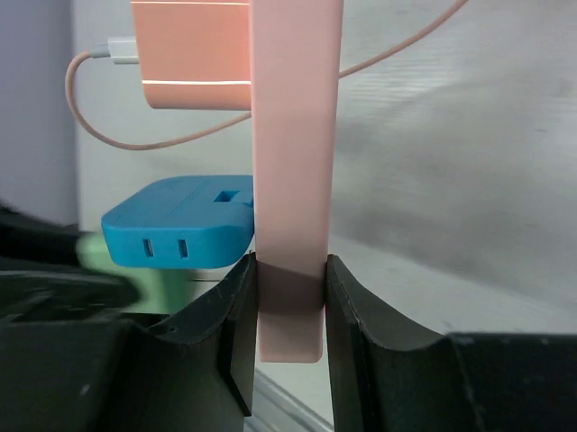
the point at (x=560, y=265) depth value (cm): 17.7
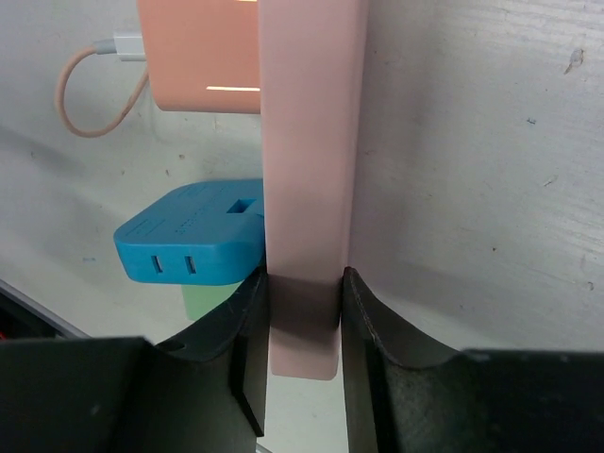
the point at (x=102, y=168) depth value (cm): 22.5
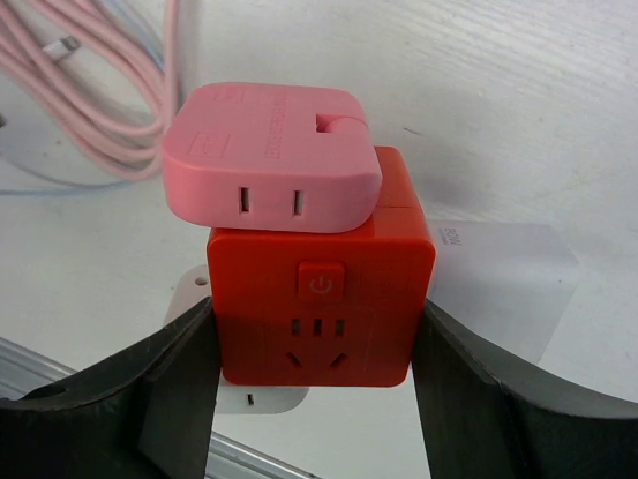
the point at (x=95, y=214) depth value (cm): 31.5
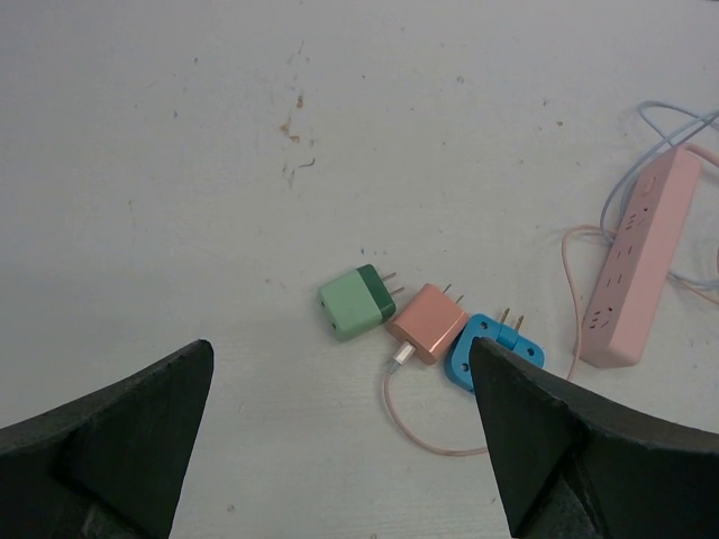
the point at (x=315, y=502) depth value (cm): 28.1
